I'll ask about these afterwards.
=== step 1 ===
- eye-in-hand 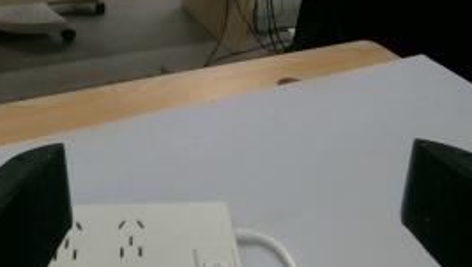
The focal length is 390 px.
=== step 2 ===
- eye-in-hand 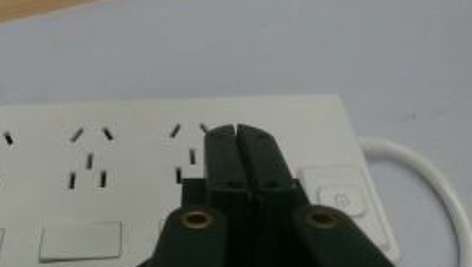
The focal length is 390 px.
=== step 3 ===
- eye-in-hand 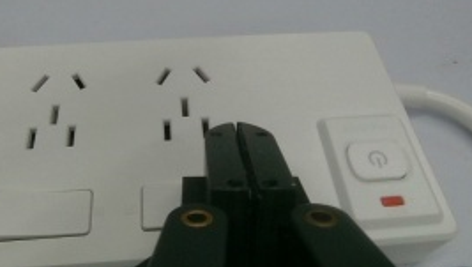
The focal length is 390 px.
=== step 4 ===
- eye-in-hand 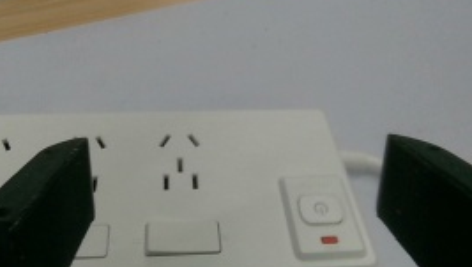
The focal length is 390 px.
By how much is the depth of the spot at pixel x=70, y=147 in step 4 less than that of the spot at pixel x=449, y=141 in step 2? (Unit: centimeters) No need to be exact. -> 13 cm
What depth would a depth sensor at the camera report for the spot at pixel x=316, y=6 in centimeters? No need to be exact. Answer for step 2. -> 28 cm
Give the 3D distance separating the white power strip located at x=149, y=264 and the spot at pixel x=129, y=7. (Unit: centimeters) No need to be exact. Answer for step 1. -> 200 cm
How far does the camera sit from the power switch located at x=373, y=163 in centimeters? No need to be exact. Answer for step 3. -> 12 cm
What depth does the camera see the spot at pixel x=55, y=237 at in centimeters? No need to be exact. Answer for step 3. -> 10 cm
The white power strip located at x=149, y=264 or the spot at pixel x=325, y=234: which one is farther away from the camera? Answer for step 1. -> the spot at pixel x=325, y=234
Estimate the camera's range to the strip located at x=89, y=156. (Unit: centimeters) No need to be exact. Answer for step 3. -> 12 cm
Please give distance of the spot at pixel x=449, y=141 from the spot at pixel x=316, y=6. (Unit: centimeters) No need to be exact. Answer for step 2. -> 13 cm
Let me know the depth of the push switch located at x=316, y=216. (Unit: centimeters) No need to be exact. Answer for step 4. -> 16 cm
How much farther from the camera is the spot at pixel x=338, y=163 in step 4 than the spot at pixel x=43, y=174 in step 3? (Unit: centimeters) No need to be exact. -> 7 cm
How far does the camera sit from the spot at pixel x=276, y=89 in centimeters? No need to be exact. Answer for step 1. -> 50 cm
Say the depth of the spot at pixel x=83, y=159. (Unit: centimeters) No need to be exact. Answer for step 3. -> 12 cm
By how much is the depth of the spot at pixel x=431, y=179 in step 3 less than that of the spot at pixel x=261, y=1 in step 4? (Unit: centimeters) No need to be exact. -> 19 cm
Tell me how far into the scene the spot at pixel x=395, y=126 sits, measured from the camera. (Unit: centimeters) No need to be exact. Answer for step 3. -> 13 cm
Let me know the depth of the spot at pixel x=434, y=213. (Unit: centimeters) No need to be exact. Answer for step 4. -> 9 cm
